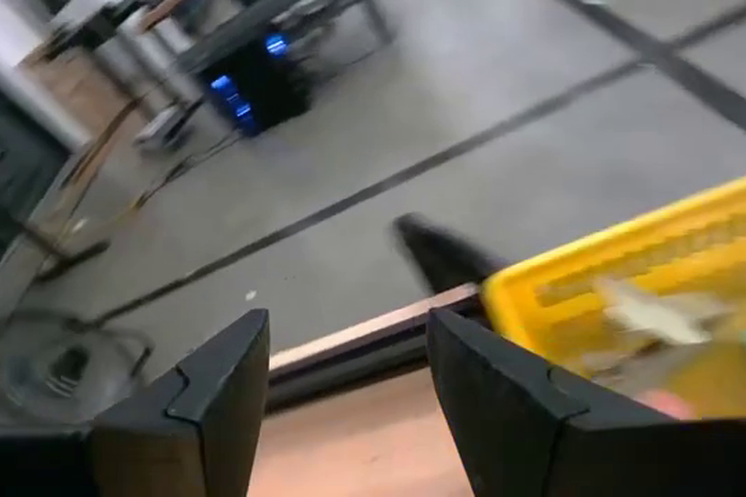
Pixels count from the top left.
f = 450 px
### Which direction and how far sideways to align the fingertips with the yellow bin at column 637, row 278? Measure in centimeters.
12.2 cm to the right

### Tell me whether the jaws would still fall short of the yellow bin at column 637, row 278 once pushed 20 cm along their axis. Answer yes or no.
No

